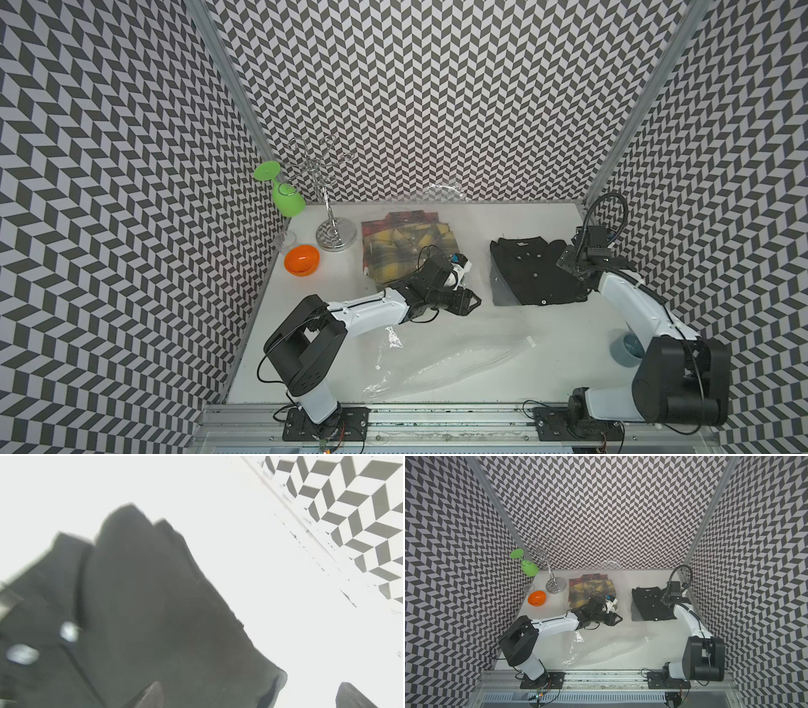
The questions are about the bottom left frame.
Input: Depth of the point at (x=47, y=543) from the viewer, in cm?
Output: 21.5
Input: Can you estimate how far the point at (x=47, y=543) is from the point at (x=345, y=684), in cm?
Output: 27.2
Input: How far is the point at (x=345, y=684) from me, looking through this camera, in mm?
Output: 73
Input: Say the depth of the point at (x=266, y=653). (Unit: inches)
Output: 7.8
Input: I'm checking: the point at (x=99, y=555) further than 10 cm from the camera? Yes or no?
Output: yes
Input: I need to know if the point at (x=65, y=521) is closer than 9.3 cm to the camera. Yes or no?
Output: no
